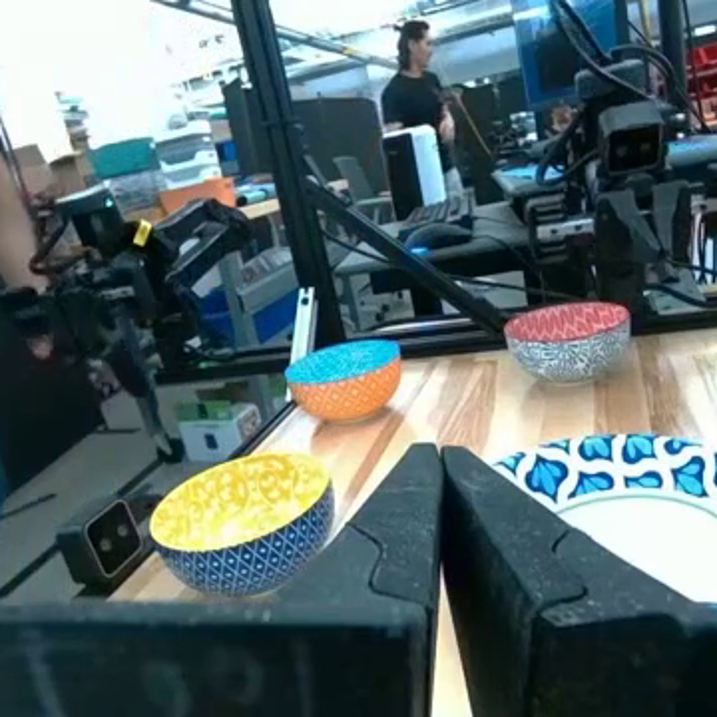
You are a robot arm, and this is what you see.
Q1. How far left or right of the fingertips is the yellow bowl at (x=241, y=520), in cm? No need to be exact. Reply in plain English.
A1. That's 11 cm left.

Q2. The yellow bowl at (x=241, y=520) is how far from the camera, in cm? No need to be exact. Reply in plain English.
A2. Somewhere near 46 cm.

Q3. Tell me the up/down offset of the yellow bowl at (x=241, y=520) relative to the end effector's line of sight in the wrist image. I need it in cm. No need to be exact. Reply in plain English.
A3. It's 21 cm down.

